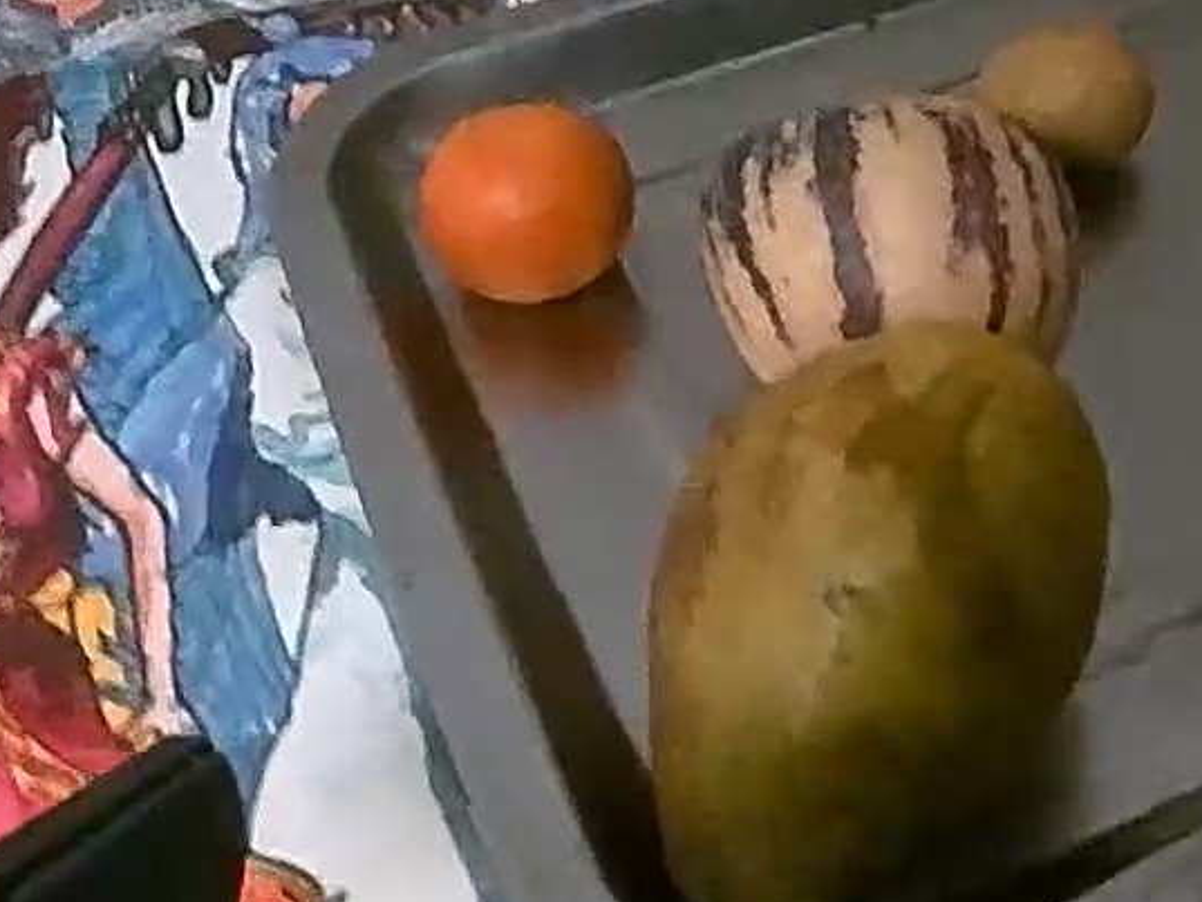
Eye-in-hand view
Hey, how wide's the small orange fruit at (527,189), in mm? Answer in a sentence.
For the small orange fruit at (527,189), the width is 34 millimeters.
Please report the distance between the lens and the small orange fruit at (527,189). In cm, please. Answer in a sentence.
The camera is separated from the small orange fruit at (527,189) by 25.5 centimeters.
